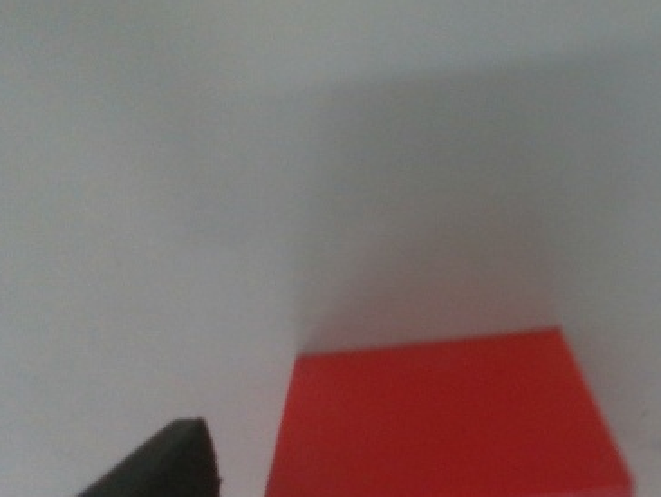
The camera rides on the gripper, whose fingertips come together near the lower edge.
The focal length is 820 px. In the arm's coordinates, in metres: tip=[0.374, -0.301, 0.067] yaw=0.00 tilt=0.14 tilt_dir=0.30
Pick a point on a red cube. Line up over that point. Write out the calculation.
Red cube: at (443, 438)
Spot straight below the gripper: (476, 477)
Gap right in the image ~ -0.004 m
Gap up in the image ~ 0.005 m
Image right, in the arm's axes = (cos(yaw), sin(yaw)) = (cos(0.00), sin(0.00)) = (1.000, 0.000)
Image up, in the arm's axes = (-sin(yaw), cos(yaw)) = (0.000, 1.000)
Move = gap right * image right + gap up * image up = -0.004 * (1.000, 0.000) + 0.005 * (0.000, 1.000) = (-0.004, 0.005) m
New position = tip + move = (0.374, -0.301) + (-0.004, 0.005) = (0.370, -0.296) m
Distance to move = sqrt((-0.004)**2 + 0.005**2) = 0.006 m
Already lined up (within 0.02 m)? 0.006 < 0.02, so yes
